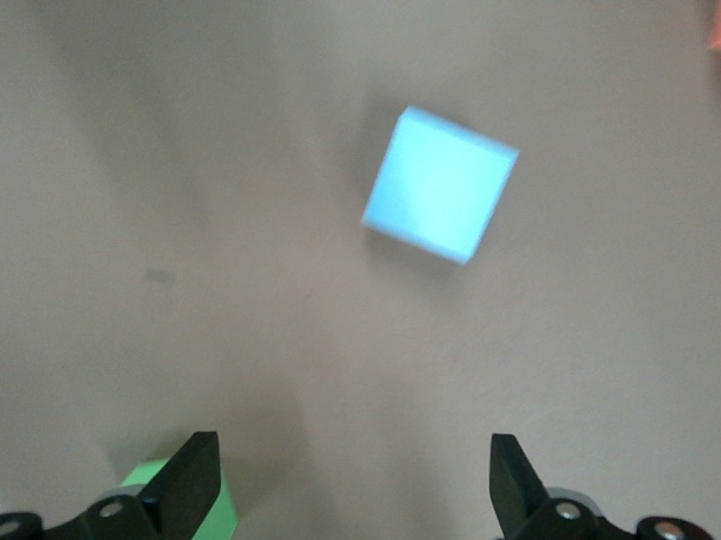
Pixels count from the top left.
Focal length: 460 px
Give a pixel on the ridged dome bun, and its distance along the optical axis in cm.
Not visible
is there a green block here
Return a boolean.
True
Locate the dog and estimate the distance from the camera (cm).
Not in this picture
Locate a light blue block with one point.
column 440, row 184
